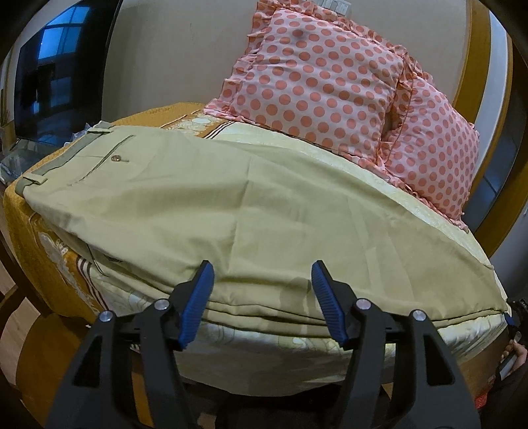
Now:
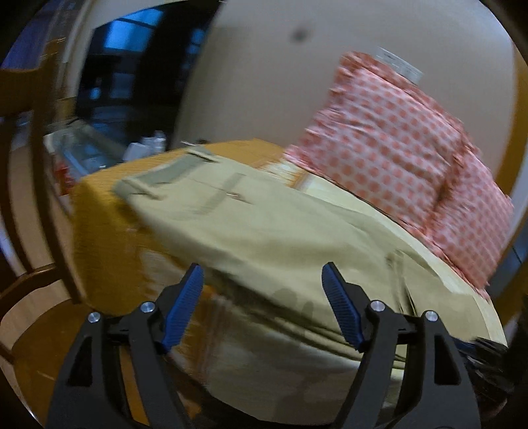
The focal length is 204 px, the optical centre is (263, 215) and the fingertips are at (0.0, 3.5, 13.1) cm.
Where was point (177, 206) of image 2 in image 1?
[56, 185]
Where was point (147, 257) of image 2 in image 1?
[42, 240]
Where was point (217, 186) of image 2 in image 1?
[103, 155]
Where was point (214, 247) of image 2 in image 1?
[78, 215]
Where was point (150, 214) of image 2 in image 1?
[34, 199]
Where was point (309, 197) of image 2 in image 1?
[215, 142]
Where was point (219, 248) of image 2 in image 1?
[82, 215]
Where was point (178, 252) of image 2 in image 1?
[50, 226]
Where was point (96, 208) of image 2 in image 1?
[14, 212]
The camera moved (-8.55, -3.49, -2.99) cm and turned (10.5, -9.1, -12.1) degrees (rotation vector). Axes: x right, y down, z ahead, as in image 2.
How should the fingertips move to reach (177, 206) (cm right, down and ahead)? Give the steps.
Match in image 1: (56, 185)
Lens distortion: too large to triangulate
Depth ~ 17.6 cm
Right of the camera ~ -8.0 cm
Down from the camera ~ -0.9 cm
From the fingertips = (right, down, depth) - fingertips = (-8.0, -0.9, 17.6) - (0.0, 3.5, 13.1) = (-8.0, -4.4, 4.5) cm
Would closing now pinch that exact spot? no
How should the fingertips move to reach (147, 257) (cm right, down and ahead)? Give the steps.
Match in image 1: (42, 240)
Lens distortion: too large to triangulate
Depth ~ 15.8 cm
Right of the camera ~ -10.4 cm
Down from the camera ~ 3.7 cm
From the fingertips = (right, down, depth) - fingertips = (-10.4, 3.7, 15.8) - (0.0, 3.5, 13.1) = (-10.4, 0.2, 2.7) cm
Would closing now pinch that exact spot? no
